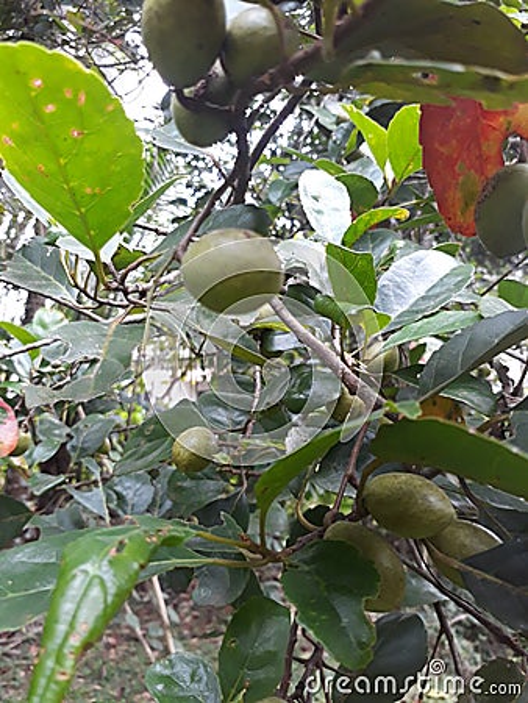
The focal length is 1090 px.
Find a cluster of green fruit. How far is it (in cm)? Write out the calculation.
Position in the image: (413, 522)
Endpoints: (325, 531), (499, 539)
Size in pixels = sqrt((499 - 325)**2 + (539 - 531)**2) = 174 px
Actual size ~ 5.9 cm
Distance = focal length * actual size / size in pixels = 1090 * 5.9 / 174 = 37.0 cm
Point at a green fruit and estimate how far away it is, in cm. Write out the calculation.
Position in the image: (231, 271)
Endpoints: (181, 266), (281, 275)
Size in pixels = sqrt((281 - 181)**2 + (275 - 266)**2) = 100 px
Actual size ~ 3.2 cm
Distance = focal length * actual size / size in pixels = 1090 * 3.2 / 100 = 34.9 cm
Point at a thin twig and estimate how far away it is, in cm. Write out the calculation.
Position in the image: (327, 356)
Endpoints: (271, 302), (380, 406)
Size in pixels = sqrt((380 - 271)**2 + (406 - 302)**2) = 151 px
Actual size ~ 5.1 cm
Distance = focal length * actual size / size in pixels = 1090 * 5.1 / 151 = 36.8 cm
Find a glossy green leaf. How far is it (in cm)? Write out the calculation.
Position in the image: (335, 599)
Endpoints: (314, 542), (360, 667)
Size in pixels = sqrt((360 - 314)**2 + (667 - 542)**2) = 133 px
Actual size ~ 4.4 cm
Distance = focal length * actual size / size in pixels = 1090 * 4.4 / 133 = 36.1 cm
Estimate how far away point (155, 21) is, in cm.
30.7
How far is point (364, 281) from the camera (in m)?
0.415
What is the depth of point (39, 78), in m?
0.325
